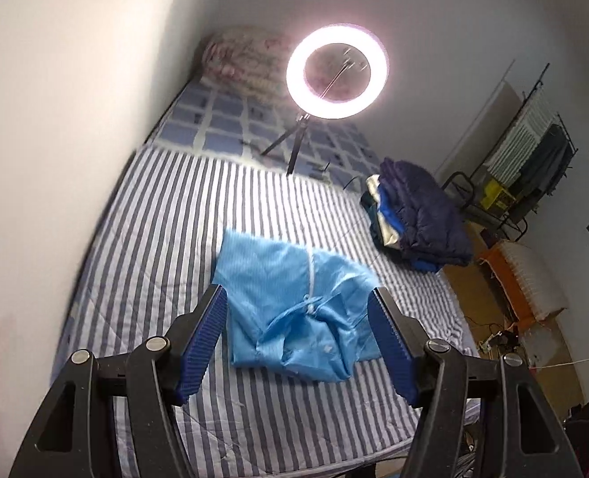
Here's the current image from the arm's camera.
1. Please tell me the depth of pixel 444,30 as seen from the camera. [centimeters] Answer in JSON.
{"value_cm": 136.0}
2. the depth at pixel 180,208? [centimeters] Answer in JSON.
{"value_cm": 54.5}
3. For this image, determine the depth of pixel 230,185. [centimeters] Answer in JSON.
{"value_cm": 67.2}
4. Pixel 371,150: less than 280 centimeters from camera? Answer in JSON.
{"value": true}
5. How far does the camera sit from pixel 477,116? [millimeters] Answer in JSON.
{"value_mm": 1954}
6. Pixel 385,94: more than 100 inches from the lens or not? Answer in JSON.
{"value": false}
